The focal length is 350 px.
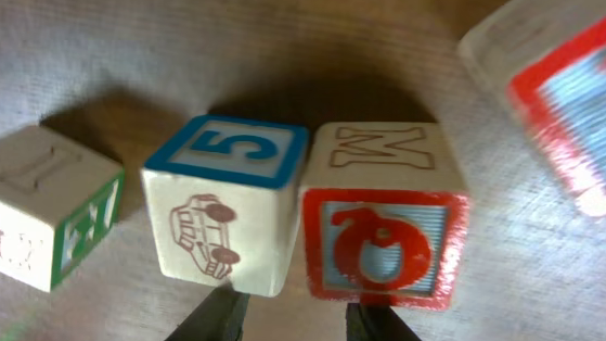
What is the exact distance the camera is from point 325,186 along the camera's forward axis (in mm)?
66

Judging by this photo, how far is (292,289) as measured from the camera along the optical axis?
0.402ft

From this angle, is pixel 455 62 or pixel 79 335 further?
pixel 79 335

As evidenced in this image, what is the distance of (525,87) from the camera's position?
0.178 ft

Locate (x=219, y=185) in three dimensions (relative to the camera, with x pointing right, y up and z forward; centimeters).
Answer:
(-1.7, -0.3, 7.0)

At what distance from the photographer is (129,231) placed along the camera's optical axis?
12.2cm

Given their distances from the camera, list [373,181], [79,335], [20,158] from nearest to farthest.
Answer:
1. [373,181]
2. [20,158]
3. [79,335]

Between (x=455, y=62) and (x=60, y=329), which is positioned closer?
(x=455, y=62)

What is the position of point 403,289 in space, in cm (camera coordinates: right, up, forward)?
(2.0, -2.4, 7.2)

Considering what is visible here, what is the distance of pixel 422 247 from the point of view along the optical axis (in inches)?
2.65

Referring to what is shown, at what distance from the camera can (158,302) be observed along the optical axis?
140mm

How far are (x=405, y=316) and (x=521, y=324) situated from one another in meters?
0.035

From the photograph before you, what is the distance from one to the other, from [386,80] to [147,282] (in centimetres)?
11.5

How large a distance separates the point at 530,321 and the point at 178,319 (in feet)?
0.418

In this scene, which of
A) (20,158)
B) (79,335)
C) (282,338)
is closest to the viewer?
(20,158)

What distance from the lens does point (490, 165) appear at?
0.088 m

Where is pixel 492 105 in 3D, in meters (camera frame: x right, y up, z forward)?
(0.043, 0.015, 0.080)

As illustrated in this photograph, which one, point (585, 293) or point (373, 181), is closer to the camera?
point (373, 181)

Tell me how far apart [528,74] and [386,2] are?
33 millimetres

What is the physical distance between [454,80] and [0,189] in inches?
4.35

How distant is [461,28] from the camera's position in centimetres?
7.4

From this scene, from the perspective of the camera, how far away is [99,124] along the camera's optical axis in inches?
3.97

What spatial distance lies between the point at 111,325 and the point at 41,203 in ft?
0.314
